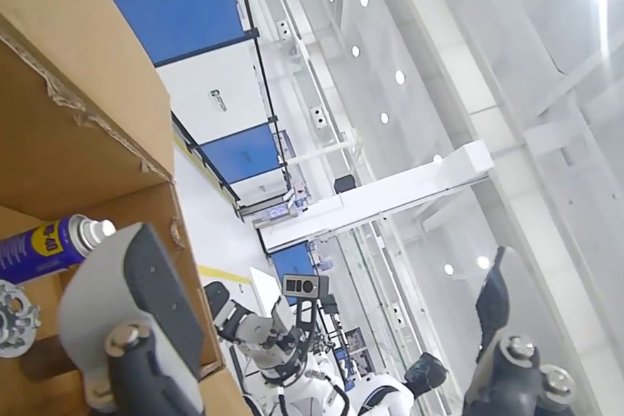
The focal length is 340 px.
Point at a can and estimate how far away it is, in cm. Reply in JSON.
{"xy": [35, 244], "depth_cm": 28.4}
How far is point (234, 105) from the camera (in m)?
3.569
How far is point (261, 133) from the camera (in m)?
4.167
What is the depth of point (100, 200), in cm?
38.7
